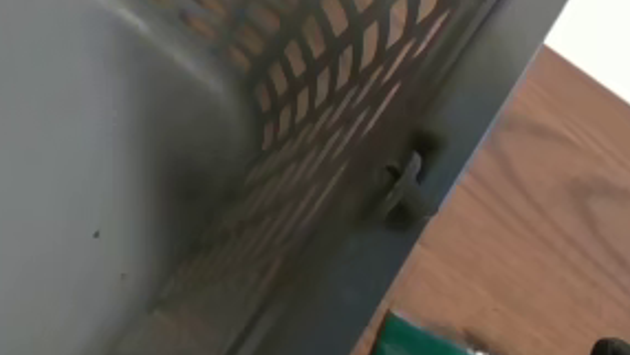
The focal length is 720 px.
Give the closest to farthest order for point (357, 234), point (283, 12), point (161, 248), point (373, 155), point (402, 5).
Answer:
point (357, 234), point (373, 155), point (402, 5), point (283, 12), point (161, 248)

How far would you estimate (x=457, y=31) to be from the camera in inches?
8.59

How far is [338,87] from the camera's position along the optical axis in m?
0.369

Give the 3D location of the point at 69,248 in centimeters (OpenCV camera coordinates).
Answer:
(-14.0, 4.0, 40.0)

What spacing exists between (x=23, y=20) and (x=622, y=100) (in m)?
0.460

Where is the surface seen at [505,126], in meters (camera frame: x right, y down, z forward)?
(0.140, -0.039, 0.545)

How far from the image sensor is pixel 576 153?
559 mm

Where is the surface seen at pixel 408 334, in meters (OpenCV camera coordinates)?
(0.056, 0.095, 0.455)

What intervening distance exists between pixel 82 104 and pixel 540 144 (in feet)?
1.099

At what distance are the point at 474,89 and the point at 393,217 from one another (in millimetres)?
43

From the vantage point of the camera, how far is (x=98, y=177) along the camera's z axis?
0.418 metres

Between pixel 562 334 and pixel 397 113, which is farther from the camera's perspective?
pixel 562 334

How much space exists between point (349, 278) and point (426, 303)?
323 mm

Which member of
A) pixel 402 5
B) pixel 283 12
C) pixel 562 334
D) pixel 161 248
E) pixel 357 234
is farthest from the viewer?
pixel 562 334

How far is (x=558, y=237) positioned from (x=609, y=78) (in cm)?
14.6

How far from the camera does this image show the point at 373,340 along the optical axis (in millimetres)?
452

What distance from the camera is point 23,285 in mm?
386

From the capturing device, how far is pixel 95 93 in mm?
432

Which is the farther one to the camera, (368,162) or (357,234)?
(368,162)

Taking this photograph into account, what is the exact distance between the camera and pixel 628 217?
0.557 meters

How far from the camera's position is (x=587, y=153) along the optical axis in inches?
22.17

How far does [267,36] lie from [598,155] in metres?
0.293

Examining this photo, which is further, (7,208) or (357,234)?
(7,208)
